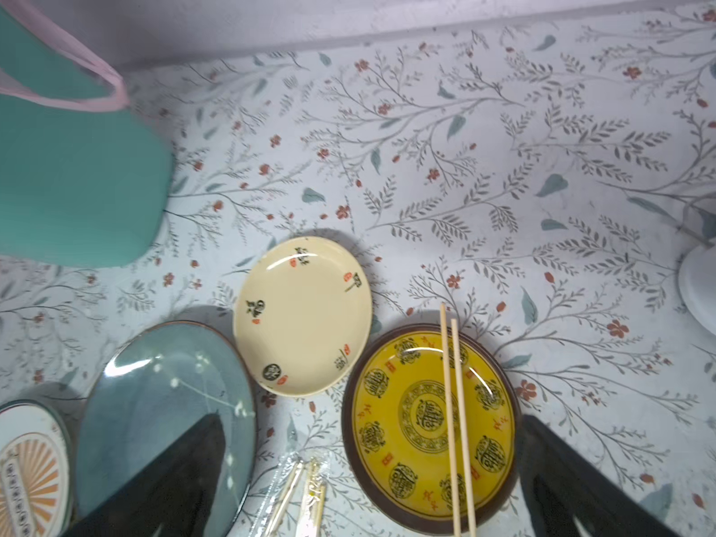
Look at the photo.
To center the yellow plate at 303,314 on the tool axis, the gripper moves 7.4 cm to the left and 10.3 cm down.
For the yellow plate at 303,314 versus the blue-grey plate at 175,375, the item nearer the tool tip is the yellow plate.
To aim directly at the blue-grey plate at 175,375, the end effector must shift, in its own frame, down.
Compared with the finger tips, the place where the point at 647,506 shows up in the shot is lower.
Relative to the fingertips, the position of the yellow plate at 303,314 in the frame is higher.
